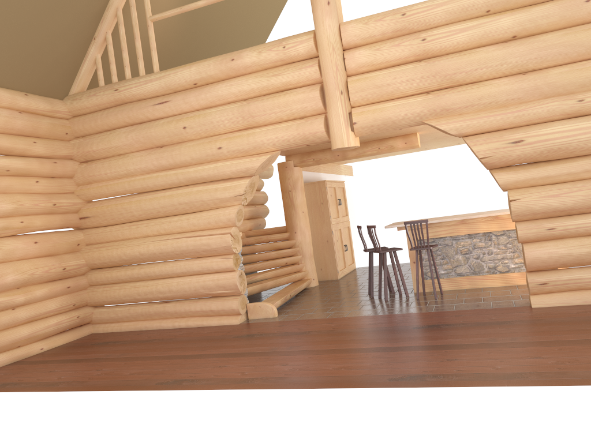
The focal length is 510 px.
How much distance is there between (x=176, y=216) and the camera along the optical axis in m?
9.08

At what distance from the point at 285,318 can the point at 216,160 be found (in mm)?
2902

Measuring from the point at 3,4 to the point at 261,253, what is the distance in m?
6.51

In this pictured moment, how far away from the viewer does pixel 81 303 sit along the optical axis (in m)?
9.44

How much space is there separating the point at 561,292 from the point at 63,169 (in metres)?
8.34

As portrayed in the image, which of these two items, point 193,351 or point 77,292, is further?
point 77,292

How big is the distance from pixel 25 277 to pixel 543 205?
789 cm

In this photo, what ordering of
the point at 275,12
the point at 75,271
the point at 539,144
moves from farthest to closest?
1. the point at 275,12
2. the point at 75,271
3. the point at 539,144

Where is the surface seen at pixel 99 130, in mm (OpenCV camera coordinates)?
(-3623, -1691, 9463)

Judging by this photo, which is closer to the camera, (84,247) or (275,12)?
(84,247)

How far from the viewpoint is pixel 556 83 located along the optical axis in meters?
6.77

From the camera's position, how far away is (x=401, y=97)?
7610mm

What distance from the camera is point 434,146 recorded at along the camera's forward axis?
46.6 ft

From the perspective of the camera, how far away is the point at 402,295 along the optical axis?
9.15 m

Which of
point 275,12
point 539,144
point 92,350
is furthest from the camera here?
point 275,12

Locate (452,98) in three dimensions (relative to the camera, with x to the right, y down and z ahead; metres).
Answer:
(2.21, -1.73, 7.22)

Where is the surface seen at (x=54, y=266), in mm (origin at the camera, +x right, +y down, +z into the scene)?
(-4160, 772, 8836)

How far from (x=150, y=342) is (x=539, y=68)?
6.97 m

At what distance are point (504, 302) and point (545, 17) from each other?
13.0 ft

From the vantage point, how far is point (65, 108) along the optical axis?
9.51 metres

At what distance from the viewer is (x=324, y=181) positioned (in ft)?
40.2

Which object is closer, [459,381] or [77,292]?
[459,381]

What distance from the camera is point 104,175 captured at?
9.33 metres
